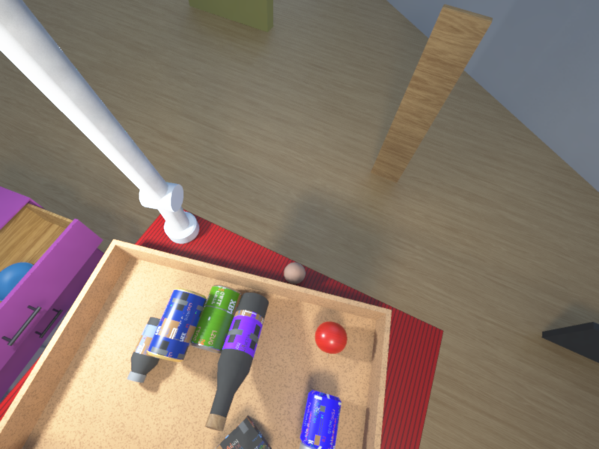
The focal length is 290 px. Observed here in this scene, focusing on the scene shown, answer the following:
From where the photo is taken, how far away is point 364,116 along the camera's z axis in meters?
2.337

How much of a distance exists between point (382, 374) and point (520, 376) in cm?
145.5

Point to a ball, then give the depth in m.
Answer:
[294, 273], 0.637 m

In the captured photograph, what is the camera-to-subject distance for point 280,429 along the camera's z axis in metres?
0.537

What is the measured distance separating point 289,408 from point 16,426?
455mm

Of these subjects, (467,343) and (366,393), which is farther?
(467,343)

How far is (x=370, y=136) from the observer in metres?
2.232

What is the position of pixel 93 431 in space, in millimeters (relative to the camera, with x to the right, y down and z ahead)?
(-368, 370, 519)

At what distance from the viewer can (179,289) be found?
551mm

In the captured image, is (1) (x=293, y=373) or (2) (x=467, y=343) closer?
(1) (x=293, y=373)

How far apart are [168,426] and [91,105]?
0.543 metres

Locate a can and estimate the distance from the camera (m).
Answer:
(177,325), 0.522 m

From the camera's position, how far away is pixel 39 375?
0.501 m

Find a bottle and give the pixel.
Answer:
(141, 355)

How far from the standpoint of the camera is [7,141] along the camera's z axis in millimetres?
1991

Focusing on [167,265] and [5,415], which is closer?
[5,415]

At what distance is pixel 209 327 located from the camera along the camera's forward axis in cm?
55.3

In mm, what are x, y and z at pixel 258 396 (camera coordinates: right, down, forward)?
(-79, 332, 561)

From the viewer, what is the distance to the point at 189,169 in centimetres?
197.5

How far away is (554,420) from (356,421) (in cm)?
151.4
